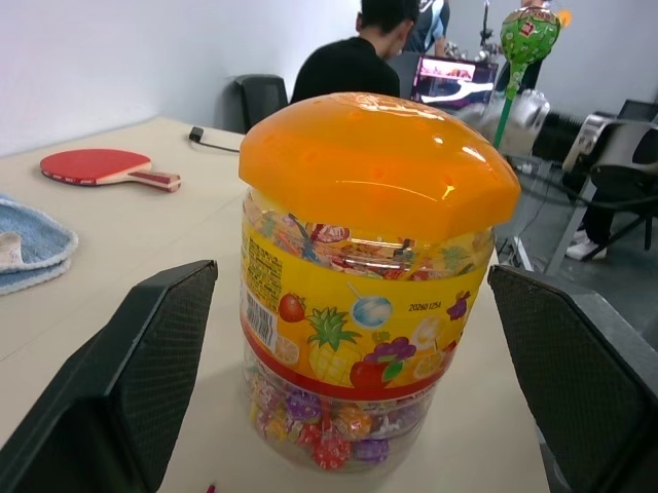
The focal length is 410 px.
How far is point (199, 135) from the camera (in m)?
0.790
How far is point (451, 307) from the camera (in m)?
0.182
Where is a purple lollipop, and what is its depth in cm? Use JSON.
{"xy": [302, 403], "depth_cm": 21.5}
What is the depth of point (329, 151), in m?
0.163
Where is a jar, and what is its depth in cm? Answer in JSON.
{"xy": [375, 199], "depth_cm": 15.2}
